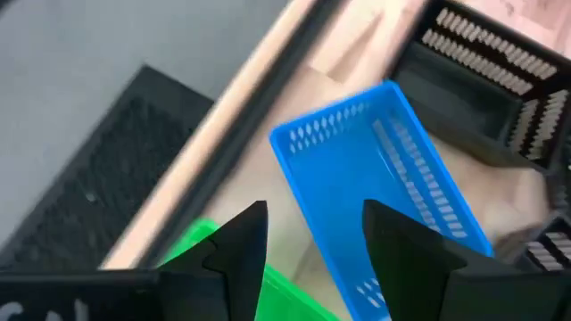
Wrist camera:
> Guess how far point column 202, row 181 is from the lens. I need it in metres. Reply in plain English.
0.243 meters or so.
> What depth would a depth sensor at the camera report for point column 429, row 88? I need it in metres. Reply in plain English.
Depth: 0.312 meters.
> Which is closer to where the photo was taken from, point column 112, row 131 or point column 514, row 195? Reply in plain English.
It looks like point column 514, row 195 is nearer.
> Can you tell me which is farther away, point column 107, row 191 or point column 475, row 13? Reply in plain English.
The more distant is point column 107, row 191.
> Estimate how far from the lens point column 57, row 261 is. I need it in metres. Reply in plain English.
I'd estimate 0.485 meters.
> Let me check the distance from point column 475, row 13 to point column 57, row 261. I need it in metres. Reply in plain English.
That's roughly 0.678 meters.
